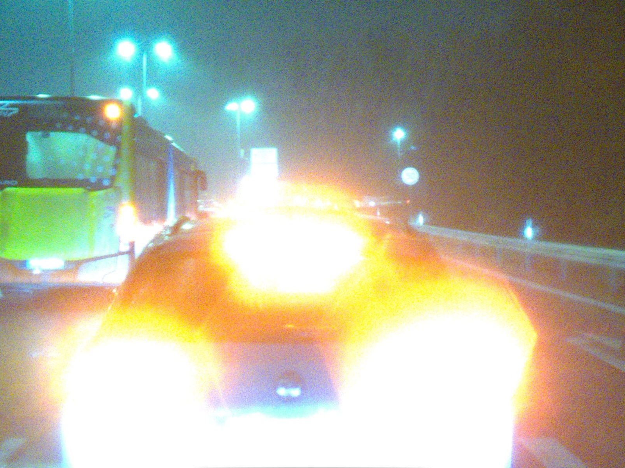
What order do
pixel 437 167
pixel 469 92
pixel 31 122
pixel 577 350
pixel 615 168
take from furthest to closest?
pixel 469 92, pixel 437 167, pixel 615 168, pixel 31 122, pixel 577 350

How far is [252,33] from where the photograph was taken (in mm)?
4427

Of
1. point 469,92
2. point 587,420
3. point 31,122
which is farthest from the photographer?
point 469,92

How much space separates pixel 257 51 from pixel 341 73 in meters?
0.31

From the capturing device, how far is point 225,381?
465 centimetres

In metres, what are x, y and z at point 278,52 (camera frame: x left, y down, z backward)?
(0.12, -0.63, -4.63)

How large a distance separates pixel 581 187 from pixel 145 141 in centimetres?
3130

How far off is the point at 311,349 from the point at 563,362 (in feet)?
29.5

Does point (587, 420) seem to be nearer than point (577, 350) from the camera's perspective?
Yes

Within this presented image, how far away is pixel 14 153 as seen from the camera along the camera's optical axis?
18.7 metres

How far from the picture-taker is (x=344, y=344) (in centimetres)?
470

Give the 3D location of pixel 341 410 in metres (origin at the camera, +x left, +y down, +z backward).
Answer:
(-0.10, 0.61, -4.67)

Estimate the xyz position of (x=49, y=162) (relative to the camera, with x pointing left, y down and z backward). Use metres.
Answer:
(3.66, -0.99, -18.60)

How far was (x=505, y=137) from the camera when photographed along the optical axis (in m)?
59.4

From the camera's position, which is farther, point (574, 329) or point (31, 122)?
point (31, 122)

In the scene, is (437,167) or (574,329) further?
(437,167)

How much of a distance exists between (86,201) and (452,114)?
58528 millimetres

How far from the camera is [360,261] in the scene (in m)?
5.07

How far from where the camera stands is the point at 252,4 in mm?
4724

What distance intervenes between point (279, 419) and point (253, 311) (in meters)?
0.39

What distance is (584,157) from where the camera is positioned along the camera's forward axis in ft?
154

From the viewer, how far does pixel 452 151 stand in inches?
2900

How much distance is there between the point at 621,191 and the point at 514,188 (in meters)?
13.7
